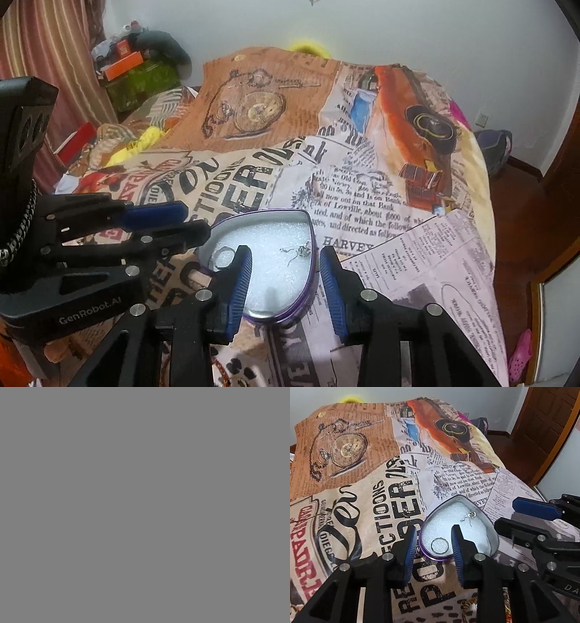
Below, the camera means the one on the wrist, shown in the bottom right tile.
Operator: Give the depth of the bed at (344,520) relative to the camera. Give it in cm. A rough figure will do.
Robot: About 21 cm.
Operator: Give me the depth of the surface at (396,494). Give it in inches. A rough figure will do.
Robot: Roughly 8 in from the viewpoint.
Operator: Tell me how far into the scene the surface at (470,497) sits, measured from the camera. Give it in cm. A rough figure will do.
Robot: That's 25 cm.
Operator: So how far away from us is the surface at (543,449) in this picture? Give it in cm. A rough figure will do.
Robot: 133 cm from the camera.
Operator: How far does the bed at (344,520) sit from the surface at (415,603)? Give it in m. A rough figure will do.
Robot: roughly 0.17 m
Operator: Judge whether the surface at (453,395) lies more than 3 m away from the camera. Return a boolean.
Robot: False
